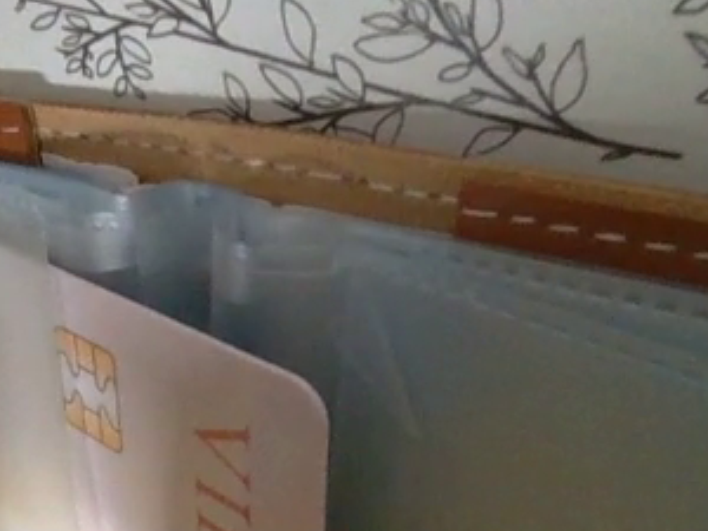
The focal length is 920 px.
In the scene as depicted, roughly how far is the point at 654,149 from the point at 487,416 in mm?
23

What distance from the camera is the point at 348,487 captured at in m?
0.082

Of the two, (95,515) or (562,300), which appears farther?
(95,515)

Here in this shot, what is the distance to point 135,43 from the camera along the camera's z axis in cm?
8.3

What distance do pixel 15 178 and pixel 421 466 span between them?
48 mm

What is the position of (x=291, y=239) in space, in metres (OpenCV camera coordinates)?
(-0.005, -0.002, 0.077)

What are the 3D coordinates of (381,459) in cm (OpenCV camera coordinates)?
(0.2, 1.7, 8.0)

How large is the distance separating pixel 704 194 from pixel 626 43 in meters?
0.012

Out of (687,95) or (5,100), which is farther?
(5,100)

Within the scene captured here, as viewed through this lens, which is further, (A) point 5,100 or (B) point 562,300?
(A) point 5,100

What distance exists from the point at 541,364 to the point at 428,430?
0.45 inches

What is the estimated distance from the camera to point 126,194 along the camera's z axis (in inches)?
3.28

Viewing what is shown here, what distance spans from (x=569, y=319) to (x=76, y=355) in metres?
0.046

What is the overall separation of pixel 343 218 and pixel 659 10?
0.088ft

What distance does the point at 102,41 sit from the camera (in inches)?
3.33

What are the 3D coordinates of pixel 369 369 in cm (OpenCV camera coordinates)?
(0.1, 0.9, 7.7)

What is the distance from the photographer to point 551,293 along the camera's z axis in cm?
6.9

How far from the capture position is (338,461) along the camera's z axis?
0.082m

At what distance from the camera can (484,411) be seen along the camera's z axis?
74 millimetres

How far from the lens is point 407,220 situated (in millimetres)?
74

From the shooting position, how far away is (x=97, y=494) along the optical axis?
9.1 centimetres
